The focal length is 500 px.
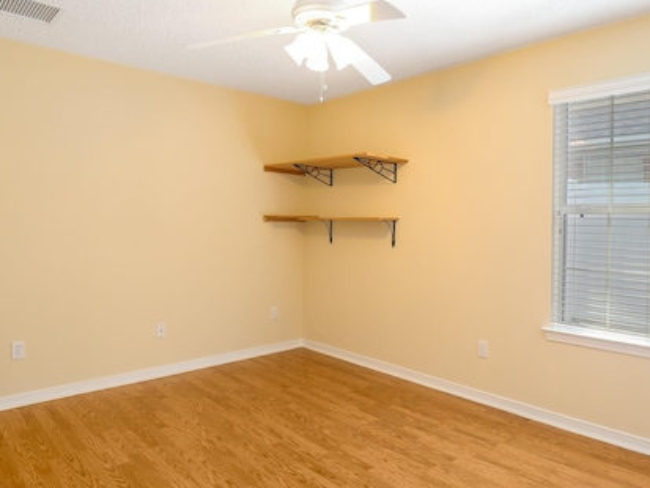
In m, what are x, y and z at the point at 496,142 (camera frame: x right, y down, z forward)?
(1.18, -0.70, 3.32)

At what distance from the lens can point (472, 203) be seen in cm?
348

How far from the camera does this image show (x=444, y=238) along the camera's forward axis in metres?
3.69

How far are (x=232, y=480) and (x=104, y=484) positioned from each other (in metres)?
0.60

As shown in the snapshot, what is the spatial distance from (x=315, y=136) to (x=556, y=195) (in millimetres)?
2546

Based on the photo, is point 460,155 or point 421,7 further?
point 460,155

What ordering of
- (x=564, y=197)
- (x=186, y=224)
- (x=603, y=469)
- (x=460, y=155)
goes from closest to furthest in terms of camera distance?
(x=603, y=469) < (x=564, y=197) < (x=460, y=155) < (x=186, y=224)

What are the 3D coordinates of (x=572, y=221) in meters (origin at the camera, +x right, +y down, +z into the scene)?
(1.54, -0.14, 3.00)

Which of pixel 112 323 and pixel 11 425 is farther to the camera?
pixel 112 323

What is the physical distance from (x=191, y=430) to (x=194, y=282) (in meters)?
1.45

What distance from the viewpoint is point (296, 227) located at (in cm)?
498

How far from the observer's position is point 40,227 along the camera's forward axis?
3.56m

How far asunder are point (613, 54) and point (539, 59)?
1.52ft

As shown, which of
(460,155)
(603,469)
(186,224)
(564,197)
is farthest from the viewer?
(186,224)

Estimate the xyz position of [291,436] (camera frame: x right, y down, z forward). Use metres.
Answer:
(-0.18, 1.12, 3.01)

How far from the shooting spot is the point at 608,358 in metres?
2.80

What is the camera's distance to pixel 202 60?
3.67 meters

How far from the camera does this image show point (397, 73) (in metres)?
3.81

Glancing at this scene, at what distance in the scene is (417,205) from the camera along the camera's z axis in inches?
153

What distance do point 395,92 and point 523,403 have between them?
8.34 ft

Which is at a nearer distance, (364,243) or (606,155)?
(606,155)

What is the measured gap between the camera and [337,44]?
2.25 metres

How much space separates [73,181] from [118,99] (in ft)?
2.29
